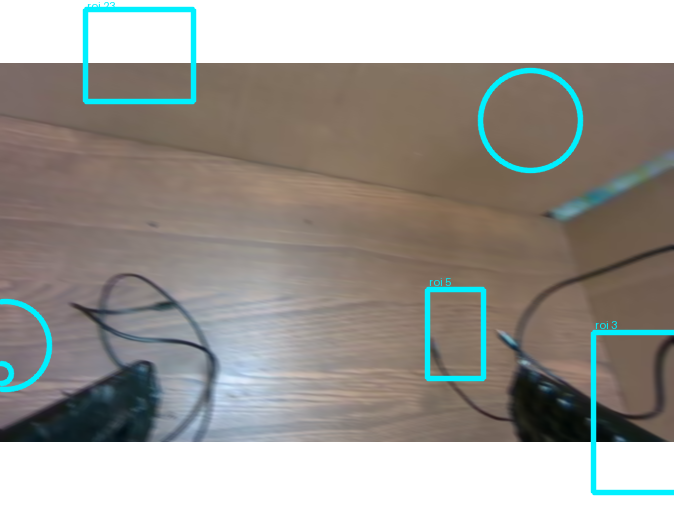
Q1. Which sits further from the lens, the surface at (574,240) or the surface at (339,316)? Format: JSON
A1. {"result": "surface at (574,240)"}

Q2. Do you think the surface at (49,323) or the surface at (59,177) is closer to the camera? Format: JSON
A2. {"result": "surface at (49,323)"}

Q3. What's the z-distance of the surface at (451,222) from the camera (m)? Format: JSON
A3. {"result_m": 0.827}

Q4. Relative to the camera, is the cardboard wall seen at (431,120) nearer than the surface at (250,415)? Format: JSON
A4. {"result": false}

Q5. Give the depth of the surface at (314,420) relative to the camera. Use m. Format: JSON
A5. {"result_m": 0.544}

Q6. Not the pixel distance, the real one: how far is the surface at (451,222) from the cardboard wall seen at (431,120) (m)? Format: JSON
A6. {"result_m": 0.276}

